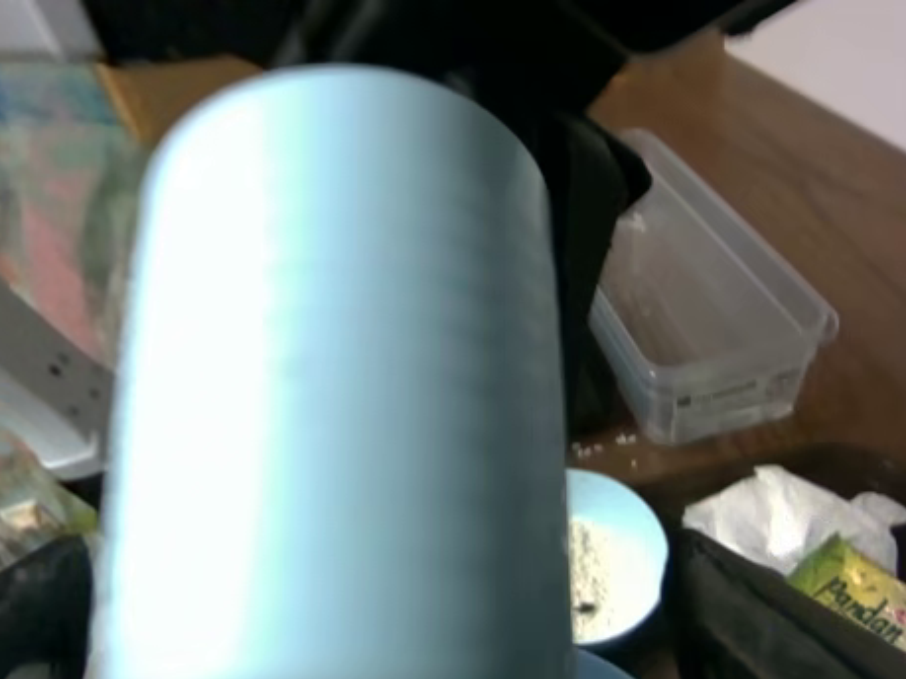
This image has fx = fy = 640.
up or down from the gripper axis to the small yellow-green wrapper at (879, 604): down
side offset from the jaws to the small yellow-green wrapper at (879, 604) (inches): right by 11.3
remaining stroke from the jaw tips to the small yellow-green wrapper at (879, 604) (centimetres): 20.5
